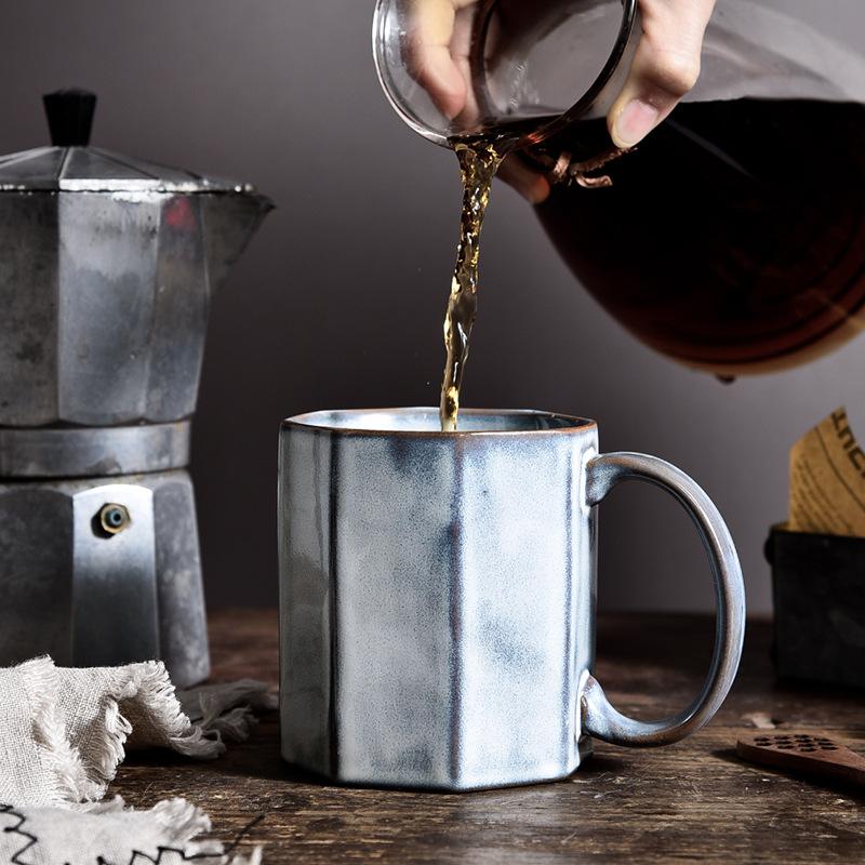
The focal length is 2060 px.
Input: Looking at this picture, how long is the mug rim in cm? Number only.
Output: 8.5
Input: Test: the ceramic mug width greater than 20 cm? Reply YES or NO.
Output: NO
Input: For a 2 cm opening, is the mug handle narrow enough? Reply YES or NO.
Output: NO
